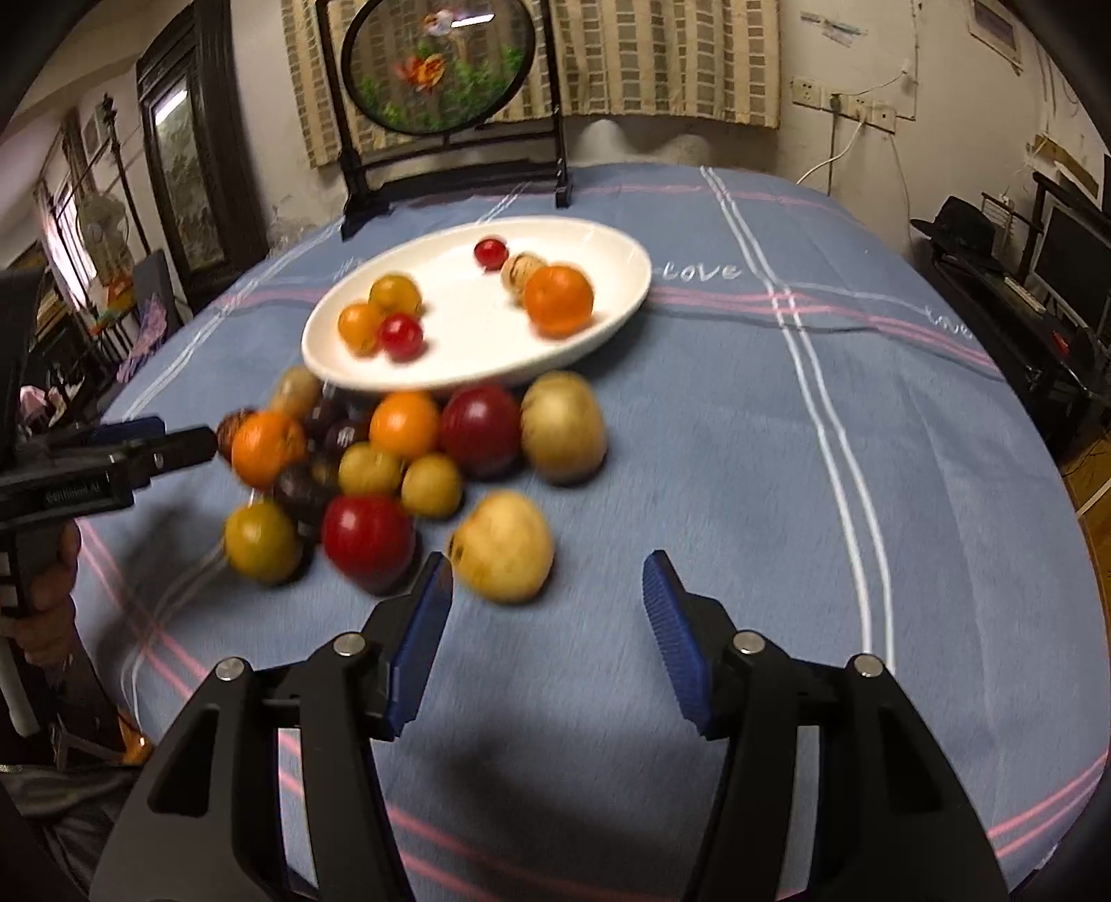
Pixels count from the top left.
[request] I'm curious how wide the yellow fruit near <503, 555> is.
[reply] 3.6 cm.
